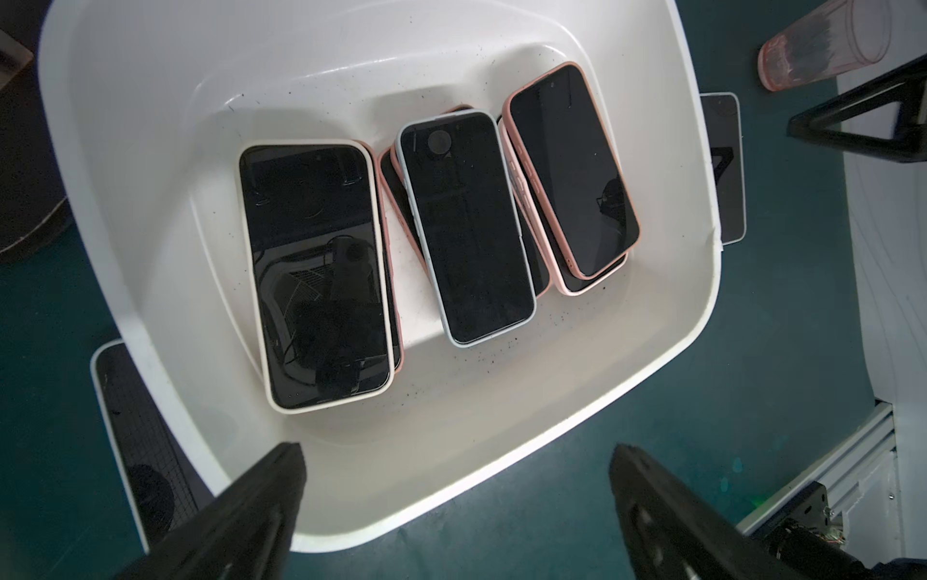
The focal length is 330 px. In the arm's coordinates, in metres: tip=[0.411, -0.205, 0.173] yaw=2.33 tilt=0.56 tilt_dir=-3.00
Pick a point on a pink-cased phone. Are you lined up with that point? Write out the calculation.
Pink-cased phone: at (507, 107)
Where the gripper would land: (394, 361)
Gap right in the picture ≈ 0.081 m
Gap up in the picture ≈ 0.163 m
Picture right, in the arm's axes = (cos(yaw), sin(yaw)) = (cos(2.33), sin(2.33)) = (-0.688, 0.725)
Picture up, in the arm's axes = (-sin(yaw), cos(yaw)) = (-0.725, -0.688)
Move = gap right × picture right + gap up × picture up = 0.081 × (-0.688, 0.725) + 0.163 × (-0.725, -0.688) = (-0.174, -0.053) m
Goal = tip + move = (0.411, -0.205) + (-0.174, -0.053) = (0.237, -0.258) m
Distance to move = √((-0.174)² + (-0.053)²) = 0.182 m
Lined up (within 0.02 m)? 0.182 ≥ 0.02, so no
